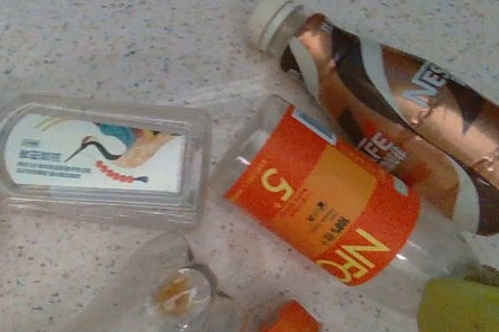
After turning the picture upside down, would the brown bottle seen at (406, 117) end up nearer the top edge than the orange-label bottle seen at (338, 212)?
A) yes B) no

B

If this photo were flipped upside down, would the crane-label bottle seen at (92, 158) appear below the orange-label bottle seen at (338, 212)?
A) no B) yes

B

Someone meant to say 'the right one' of the crane-label bottle seen at (92, 158) and the brown bottle seen at (406, 117), as the camera sees them, but said 'the left one' by mistake. Which did they intend, the brown bottle seen at (406, 117) or the crane-label bottle seen at (92, 158)?
A) the crane-label bottle B) the brown bottle

B

If we keep only the pixel columns to the right of the crane-label bottle seen at (92, 158)'s center, is the brown bottle seen at (406, 117)'s center kept?
A) yes B) no

A

Would the orange-label bottle seen at (338, 212) be in the half of this photo touching the neighbouring image if the neighbour went on the left?
A) yes B) no

B

